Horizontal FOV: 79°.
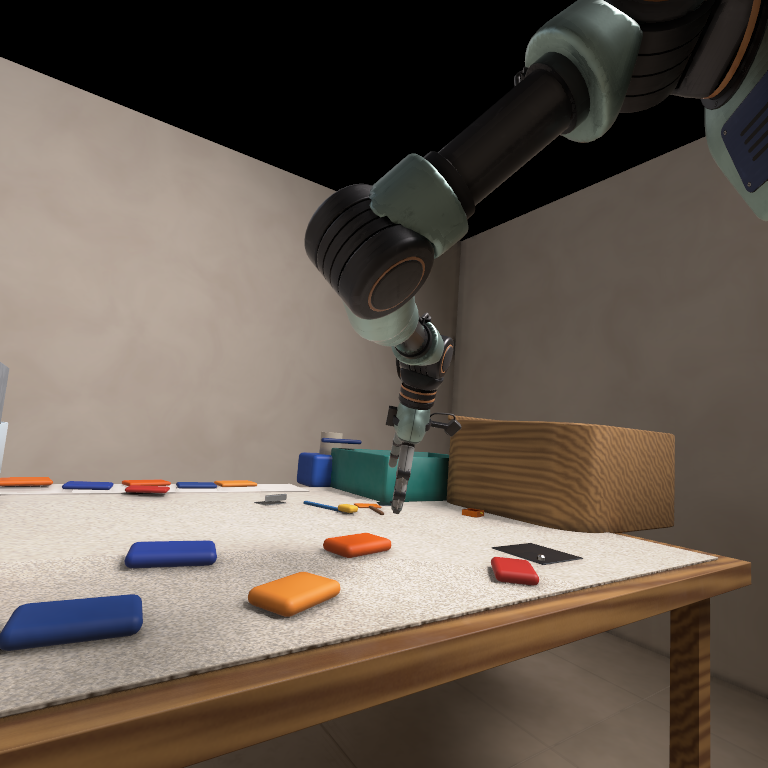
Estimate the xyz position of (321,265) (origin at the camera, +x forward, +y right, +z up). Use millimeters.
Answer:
(425, -58, 109)

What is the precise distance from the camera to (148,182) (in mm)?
2504

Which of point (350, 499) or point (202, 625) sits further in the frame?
point (350, 499)

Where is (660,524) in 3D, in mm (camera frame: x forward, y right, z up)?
(1431, 860, -437)

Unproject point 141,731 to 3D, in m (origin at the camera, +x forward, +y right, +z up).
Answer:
(0.359, -0.189, -0.271)

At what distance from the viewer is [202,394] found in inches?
102.79

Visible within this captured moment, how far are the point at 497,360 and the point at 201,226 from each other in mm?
2128

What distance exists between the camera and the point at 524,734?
1.55 m

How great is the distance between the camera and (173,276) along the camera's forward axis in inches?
100.53

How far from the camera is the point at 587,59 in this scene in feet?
1.23

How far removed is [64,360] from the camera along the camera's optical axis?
2255mm

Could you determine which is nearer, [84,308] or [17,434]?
[17,434]

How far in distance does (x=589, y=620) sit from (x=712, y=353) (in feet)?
6.70

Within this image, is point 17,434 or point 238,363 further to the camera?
point 238,363

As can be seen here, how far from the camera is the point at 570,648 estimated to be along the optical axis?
2240mm

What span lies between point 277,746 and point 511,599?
119.9cm

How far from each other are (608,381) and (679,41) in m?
2.48

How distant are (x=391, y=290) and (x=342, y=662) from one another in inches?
14.69

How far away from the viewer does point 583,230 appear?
2.88 meters

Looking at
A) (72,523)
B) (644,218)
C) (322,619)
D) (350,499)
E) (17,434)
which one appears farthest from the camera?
(644,218)

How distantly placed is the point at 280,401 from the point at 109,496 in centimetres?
162.7

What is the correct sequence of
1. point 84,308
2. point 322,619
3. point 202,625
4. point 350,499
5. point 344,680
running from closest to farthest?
1. point 344,680
2. point 202,625
3. point 322,619
4. point 350,499
5. point 84,308

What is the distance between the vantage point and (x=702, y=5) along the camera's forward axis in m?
0.38
